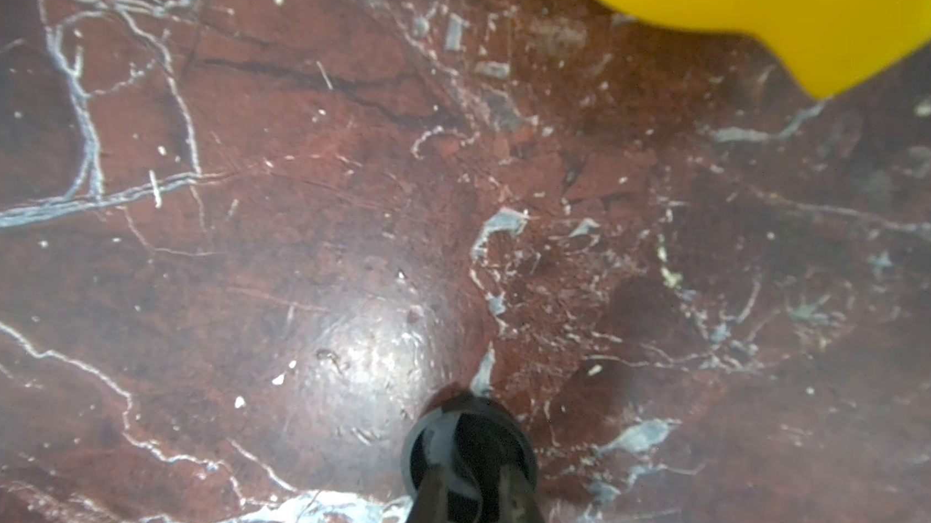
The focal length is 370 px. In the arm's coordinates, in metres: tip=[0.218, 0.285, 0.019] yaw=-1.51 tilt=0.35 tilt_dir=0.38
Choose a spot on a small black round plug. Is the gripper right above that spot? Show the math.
Small black round plug: at (476, 427)
Where the gripper would land: (475, 470)
Offset right in the picture: about 0.000 m
Offset up in the picture: about 0.011 m
Picture right, in the arm's axes = (cos(yaw), sin(yaw)) = (cos(-1.51), sin(-1.51)) = (0.061, -0.998)
Picture up, in the arm's axes = (-sin(yaw), cos(yaw)) = (0.998, 0.061)
Move = offset right * picture right + offset up * picture up = 0.000 * (0.061, -0.998) + 0.011 * (0.998, 0.061) = (0.011, 0.001) m
Target = tip + move = (0.218, 0.285) + (0.011, 0.001) = (0.229, 0.286) m
Length of the move = sqrt(0.011^2 + 0.001^2) = 0.011 m
Lined up (within 0.02 m)? 0.011 < 0.02, so yes
